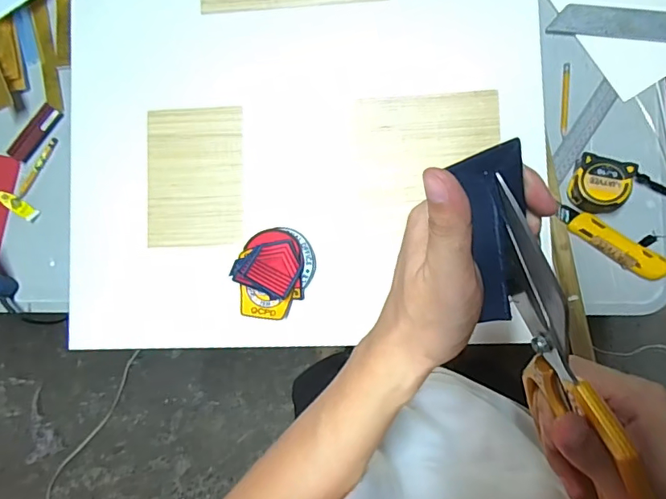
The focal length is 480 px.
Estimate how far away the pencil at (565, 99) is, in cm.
63.3
